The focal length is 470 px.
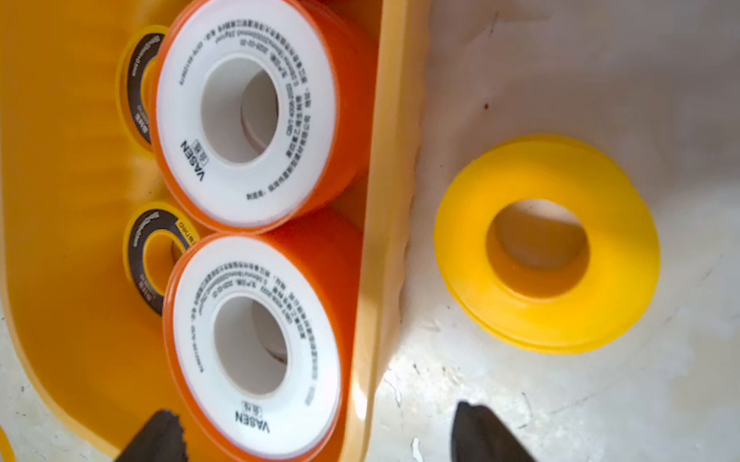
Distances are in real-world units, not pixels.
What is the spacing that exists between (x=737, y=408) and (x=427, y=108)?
0.12 metres

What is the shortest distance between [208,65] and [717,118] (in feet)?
0.49

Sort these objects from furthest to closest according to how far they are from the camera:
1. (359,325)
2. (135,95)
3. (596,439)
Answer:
(135,95) → (596,439) → (359,325)

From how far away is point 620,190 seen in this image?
13.3 centimetres

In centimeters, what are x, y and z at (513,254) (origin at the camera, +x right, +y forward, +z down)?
(4.8, 17.1, 0.6)

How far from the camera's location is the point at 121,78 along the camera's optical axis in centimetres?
20.3

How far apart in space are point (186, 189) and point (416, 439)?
129 mm

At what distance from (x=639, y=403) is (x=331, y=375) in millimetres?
100

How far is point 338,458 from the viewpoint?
137 mm

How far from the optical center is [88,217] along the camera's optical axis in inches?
8.19

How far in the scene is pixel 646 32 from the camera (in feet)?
0.47

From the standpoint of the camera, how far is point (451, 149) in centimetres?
17.2

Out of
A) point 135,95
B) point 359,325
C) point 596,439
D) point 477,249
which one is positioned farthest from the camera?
point 135,95

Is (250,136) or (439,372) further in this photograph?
(439,372)

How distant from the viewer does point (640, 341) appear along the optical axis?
0.538ft

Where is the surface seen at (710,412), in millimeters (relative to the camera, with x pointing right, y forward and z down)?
(100, 161, 49)

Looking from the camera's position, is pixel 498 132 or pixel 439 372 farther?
pixel 439 372

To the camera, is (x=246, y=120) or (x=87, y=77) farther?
(x=87, y=77)

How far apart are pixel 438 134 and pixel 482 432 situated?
0.337 ft

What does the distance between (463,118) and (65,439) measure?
31.4 cm

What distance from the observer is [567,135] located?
157 mm

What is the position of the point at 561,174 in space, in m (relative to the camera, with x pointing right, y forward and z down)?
(0.052, 0.137, -0.015)

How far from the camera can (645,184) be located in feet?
0.50
